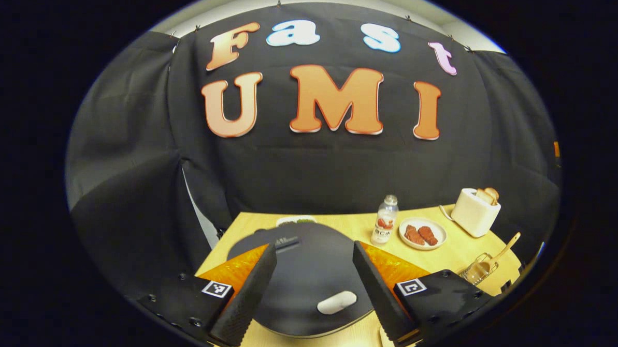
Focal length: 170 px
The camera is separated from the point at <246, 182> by 71.8 centimetres.
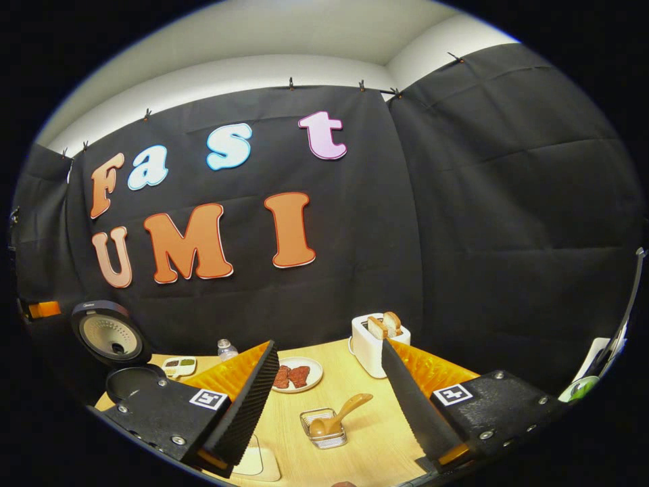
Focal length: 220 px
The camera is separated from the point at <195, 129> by 68.7 centimetres.
